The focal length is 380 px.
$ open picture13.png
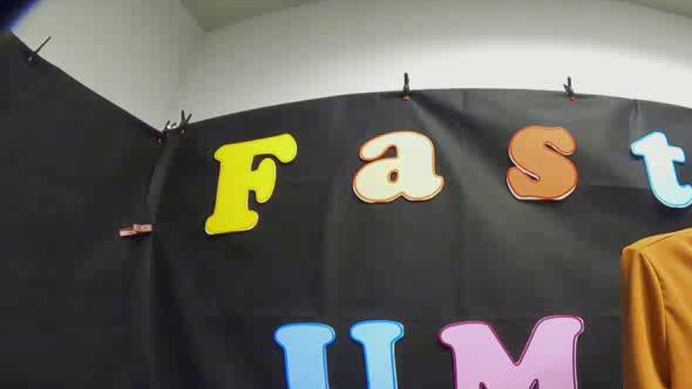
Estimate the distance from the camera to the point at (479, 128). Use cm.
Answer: 106 centimetres
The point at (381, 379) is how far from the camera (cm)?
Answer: 81 centimetres
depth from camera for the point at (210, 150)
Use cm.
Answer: 126 centimetres
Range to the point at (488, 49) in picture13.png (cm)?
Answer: 125 centimetres
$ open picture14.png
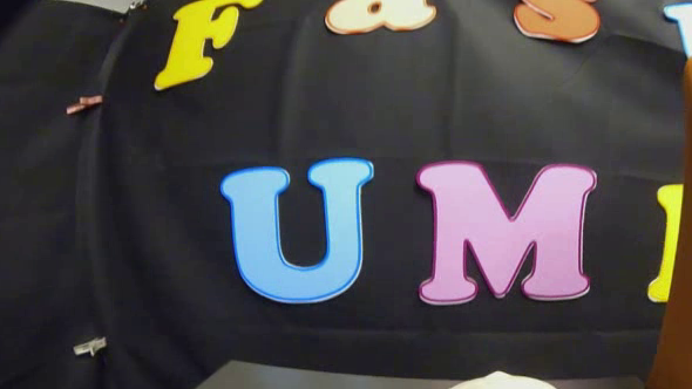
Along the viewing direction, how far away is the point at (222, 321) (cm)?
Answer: 83 centimetres
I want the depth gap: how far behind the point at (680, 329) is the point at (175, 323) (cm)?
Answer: 66 centimetres
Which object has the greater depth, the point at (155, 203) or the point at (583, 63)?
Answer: The point at (155, 203)
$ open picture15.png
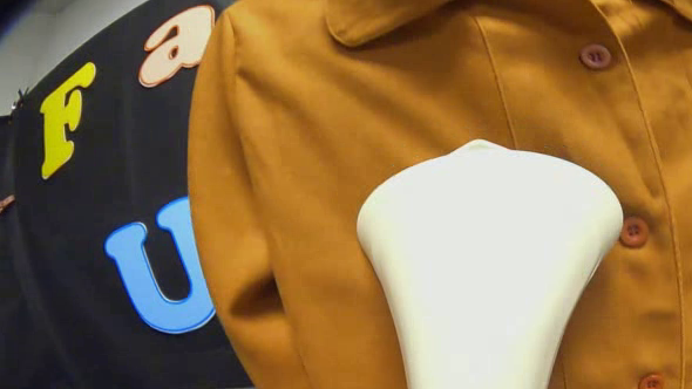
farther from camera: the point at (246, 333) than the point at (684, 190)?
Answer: Yes
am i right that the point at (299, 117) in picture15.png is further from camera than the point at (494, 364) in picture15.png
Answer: Yes
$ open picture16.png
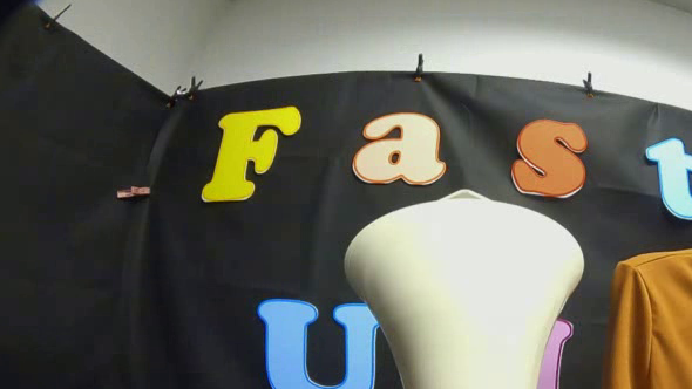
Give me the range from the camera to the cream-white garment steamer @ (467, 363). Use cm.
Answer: 10 centimetres
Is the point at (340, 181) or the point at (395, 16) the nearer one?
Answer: The point at (340, 181)
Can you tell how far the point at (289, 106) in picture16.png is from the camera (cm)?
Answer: 117 centimetres
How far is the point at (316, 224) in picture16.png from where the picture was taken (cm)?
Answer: 99 centimetres
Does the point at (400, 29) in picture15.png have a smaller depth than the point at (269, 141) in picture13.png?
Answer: Yes
